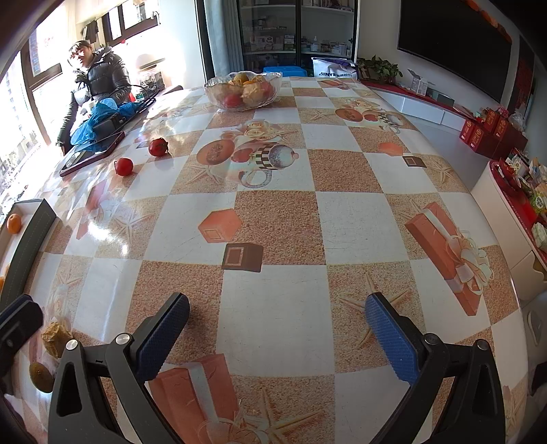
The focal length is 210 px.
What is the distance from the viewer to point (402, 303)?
10.7 centimetres

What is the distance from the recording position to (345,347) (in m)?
0.096

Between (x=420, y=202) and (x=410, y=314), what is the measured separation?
103 millimetres

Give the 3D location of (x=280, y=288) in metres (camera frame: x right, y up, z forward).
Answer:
(0.003, -0.032, 0.119)

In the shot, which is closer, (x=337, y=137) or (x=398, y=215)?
(x=398, y=215)

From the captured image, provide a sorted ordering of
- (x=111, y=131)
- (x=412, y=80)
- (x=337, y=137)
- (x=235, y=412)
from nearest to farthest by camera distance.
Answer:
(x=235, y=412), (x=337, y=137), (x=111, y=131), (x=412, y=80)

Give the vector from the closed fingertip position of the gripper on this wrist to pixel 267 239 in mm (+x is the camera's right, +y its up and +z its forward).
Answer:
(-7, 32, 9)

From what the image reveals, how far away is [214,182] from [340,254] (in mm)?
120

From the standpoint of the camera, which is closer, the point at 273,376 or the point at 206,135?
the point at 273,376

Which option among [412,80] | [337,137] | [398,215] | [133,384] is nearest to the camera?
[133,384]

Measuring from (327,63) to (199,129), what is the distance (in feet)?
4.804

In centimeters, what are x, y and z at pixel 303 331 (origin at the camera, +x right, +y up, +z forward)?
(1.5, -5.2, 10.3)

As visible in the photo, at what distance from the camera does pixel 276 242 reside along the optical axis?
13.7 cm

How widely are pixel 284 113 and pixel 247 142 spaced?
96mm

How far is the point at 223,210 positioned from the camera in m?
0.156

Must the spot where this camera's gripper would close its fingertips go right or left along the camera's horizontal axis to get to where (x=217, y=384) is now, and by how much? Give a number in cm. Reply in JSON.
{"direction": "left", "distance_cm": 3.1}

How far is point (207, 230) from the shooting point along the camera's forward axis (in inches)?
5.71

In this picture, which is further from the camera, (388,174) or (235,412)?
(388,174)

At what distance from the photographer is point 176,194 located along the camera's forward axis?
0.555 ft

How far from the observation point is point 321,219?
0.484 feet

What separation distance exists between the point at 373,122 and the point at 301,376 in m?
0.305

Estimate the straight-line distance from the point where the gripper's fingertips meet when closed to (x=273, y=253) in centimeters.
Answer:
2.4

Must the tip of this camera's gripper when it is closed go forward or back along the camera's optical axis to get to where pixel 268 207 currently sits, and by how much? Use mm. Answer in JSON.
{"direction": "forward", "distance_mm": 26}

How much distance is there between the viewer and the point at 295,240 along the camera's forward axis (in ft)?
0.451

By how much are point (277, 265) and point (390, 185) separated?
0.414 ft

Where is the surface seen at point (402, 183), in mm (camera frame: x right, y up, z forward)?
(119, 46, 168)

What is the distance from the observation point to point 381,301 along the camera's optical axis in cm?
9.3
